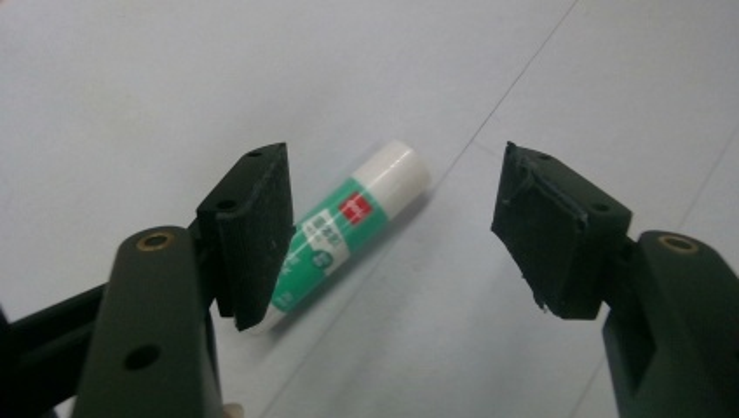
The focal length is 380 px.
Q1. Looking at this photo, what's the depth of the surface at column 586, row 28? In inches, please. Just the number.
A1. 7.4

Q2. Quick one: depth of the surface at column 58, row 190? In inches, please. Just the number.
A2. 7.6

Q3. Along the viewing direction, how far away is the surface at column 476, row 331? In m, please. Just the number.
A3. 0.152

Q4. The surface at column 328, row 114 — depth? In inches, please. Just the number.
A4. 7.5

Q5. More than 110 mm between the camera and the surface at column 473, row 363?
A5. Yes.

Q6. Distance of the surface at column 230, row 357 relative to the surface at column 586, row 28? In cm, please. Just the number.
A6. 22.9

